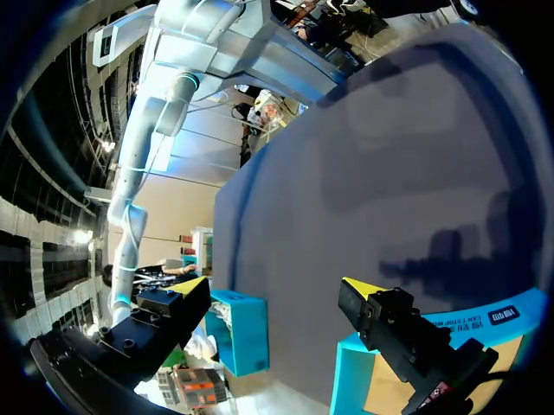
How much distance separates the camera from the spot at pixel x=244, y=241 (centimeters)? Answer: roughly 80.4 centimeters
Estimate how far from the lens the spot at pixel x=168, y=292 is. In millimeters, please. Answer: roughly 72 millimeters
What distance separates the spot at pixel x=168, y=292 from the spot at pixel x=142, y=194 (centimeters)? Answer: roughly 238.8 centimeters
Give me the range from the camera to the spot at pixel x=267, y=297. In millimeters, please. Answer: roughly 598 millimeters
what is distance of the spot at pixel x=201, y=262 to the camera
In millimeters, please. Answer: roughly 1816 millimeters
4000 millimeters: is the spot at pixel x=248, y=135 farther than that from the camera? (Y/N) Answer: N
